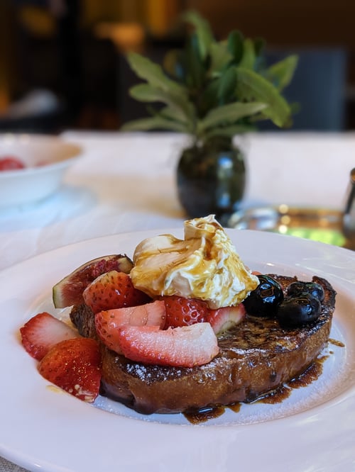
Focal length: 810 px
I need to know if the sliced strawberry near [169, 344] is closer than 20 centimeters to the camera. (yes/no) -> no
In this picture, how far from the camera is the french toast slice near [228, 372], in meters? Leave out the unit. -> 0.356
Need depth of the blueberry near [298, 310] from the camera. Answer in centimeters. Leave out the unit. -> 37.9
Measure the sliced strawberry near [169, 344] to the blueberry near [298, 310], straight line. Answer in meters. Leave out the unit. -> 0.067
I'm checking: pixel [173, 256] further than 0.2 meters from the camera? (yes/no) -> yes
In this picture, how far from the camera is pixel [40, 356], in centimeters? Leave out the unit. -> 37.0
